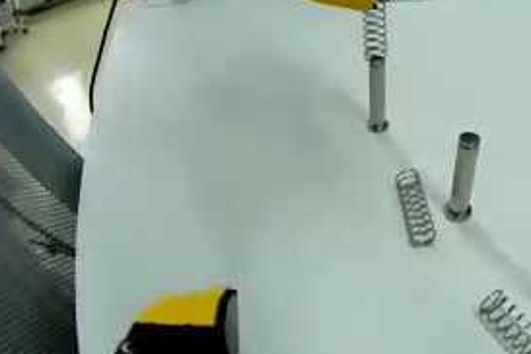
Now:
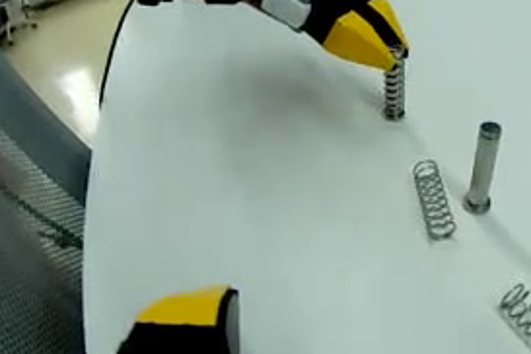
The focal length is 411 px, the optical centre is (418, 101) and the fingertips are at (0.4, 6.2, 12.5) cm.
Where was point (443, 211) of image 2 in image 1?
[424, 219]
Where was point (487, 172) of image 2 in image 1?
[467, 180]
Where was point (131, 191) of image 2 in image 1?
[122, 195]
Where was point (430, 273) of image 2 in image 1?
[413, 279]
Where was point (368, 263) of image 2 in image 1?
[353, 268]
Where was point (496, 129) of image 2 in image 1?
[475, 139]
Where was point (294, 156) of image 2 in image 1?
[280, 161]
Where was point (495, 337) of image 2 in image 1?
[477, 341]
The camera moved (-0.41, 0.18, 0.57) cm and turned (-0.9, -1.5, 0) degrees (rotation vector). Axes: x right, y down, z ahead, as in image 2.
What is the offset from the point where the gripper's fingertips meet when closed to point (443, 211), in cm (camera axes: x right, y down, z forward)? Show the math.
Same point in image 1: (424, 219)
Lens distortion: small
Corrected for the turn = (424, 219) rotated by (0.9, 1.5, 0) degrees = (435, 212)
Disparity in x = 435 - 443 = -8 px, too small to triangulate
Estimated depth: about 22.9 cm
Right of the camera: about 1.4 cm
Down from the camera: about 6.3 cm
From the fingertips = (right, down, depth) - fingertips = (1.4, 6.3, 22.9) - (0.4, 6.2, 12.5) = (1.0, 0.1, 10.4) cm
If I closed now, would that point be between the fingertips? no
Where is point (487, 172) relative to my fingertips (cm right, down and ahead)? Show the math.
Same point in image 1: (467, 180)
Lens distortion: small
Corrected for the turn = (467, 180) rotated by (0.9, 1.5, 0) degrees = (478, 174)
Disparity in x = 478 - 487 = -9 px, too small to triangulate
Estimated depth: about 21.6 cm
Right of the camera = (x - centre x) * depth / focal length = (487 - 418) * 21.6 / 411 = 3.6 cm
Down from the camera = (y - centre y) * depth / focal length = (172 - 101) * 21.6 / 411 = 3.7 cm
From the fingertips = (right, down, depth) - fingertips = (3.6, 3.7, 21.6) - (0.4, 6.2, 12.5) = (3.2, -2.5, 9.1) cm
If I closed now, would that point be between the fingertips? no
